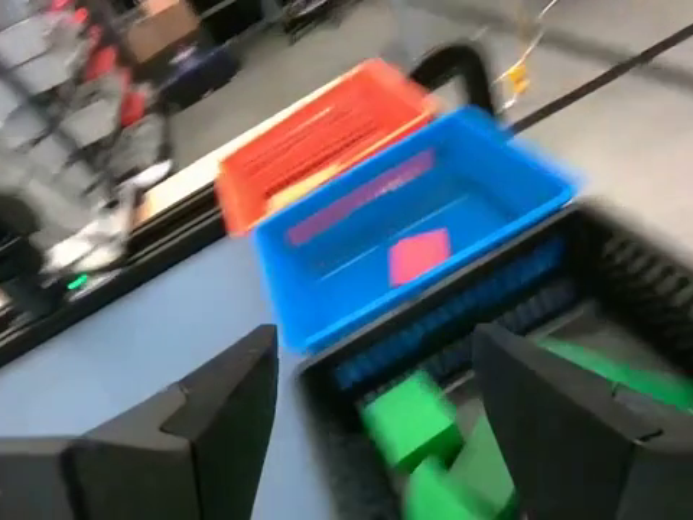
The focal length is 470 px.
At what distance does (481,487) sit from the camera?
0.172m

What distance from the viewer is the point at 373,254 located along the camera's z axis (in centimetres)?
31.1

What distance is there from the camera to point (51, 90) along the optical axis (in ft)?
7.171

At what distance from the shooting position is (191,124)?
10.226 ft

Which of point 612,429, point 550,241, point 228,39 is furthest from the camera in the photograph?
point 228,39

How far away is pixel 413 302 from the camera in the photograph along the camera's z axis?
7.91 inches

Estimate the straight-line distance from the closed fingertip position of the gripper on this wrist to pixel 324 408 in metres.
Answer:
0.098

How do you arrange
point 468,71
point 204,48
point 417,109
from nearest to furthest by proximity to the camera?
point 417,109, point 468,71, point 204,48

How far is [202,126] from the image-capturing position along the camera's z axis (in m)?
3.003

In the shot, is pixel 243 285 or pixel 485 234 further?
pixel 243 285

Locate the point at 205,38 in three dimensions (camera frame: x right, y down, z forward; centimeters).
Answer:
(-105.2, -165.3, 344.1)

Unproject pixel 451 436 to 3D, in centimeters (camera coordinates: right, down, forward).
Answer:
(4.1, 7.0, 18.4)

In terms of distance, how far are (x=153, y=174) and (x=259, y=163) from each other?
2.429 m

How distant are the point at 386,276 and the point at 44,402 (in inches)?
10.99

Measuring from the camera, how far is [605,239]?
7.88 inches

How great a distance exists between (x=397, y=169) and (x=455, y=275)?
4.33 inches

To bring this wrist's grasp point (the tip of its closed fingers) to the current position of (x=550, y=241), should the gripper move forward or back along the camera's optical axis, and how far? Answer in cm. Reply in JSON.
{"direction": "forward", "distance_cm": 9.8}

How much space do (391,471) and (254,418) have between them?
14.0 cm

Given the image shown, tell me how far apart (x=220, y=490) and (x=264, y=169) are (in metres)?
0.332

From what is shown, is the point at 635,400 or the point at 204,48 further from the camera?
the point at 204,48

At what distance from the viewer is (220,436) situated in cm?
6.5

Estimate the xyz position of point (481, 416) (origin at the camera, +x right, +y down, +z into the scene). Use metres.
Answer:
(0.058, 0.067, 0.202)

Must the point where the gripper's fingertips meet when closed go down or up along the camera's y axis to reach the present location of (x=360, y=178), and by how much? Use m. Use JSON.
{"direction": "up", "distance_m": 0.069}

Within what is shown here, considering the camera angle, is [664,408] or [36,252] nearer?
[664,408]

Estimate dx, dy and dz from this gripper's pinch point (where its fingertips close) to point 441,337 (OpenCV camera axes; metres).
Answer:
(0.036, 0.016, 0.106)

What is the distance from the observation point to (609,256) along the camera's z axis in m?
0.203

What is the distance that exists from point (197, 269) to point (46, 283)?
137 mm
